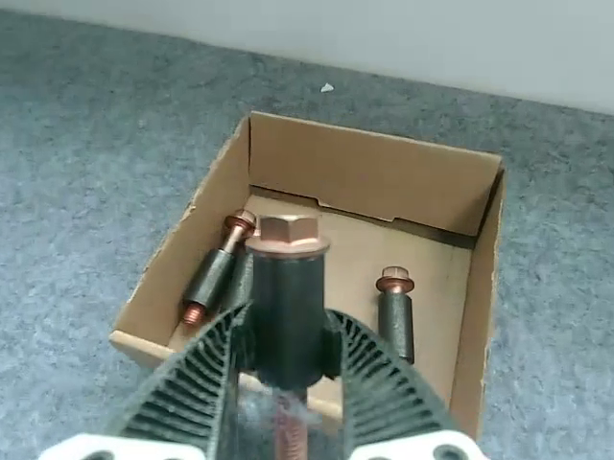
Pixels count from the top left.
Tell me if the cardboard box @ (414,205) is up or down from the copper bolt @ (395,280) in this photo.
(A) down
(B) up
(B) up
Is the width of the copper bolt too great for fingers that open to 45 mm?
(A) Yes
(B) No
(B) No
